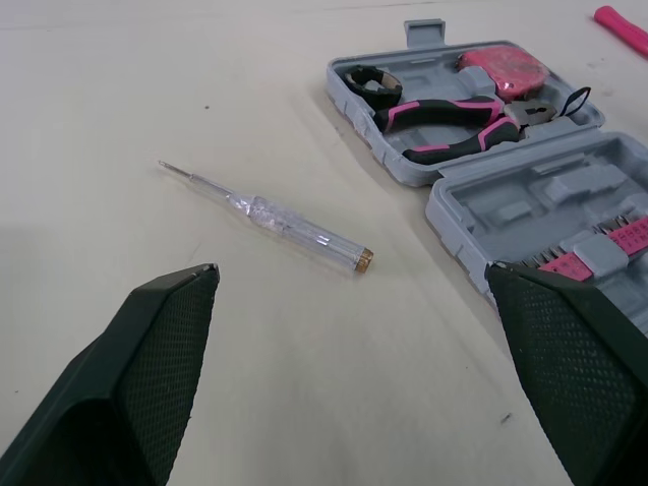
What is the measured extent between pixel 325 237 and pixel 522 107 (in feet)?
0.665

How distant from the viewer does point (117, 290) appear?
0.181m

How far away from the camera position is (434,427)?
16.8cm

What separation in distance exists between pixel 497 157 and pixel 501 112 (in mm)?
56

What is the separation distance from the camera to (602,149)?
29.2 cm

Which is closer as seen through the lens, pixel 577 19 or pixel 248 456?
pixel 248 456

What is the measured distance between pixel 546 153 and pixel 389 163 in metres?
0.114

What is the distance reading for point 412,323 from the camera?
19.4 centimetres

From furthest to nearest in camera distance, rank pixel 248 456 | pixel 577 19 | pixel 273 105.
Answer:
pixel 577 19 > pixel 273 105 > pixel 248 456

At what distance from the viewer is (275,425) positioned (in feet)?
0.518

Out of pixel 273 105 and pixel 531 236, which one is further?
pixel 273 105

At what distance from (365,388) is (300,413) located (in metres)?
0.030

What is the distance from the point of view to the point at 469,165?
0.250 m

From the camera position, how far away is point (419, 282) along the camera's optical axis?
209mm

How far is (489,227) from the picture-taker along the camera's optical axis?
22.7 cm

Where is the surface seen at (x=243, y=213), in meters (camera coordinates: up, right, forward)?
(0.016, -0.044, 0.219)

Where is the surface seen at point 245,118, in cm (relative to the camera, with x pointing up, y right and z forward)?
(8.3, -5.2, 26.5)

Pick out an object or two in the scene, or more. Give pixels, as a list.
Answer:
- clear-handled screwdriver (274, 218)
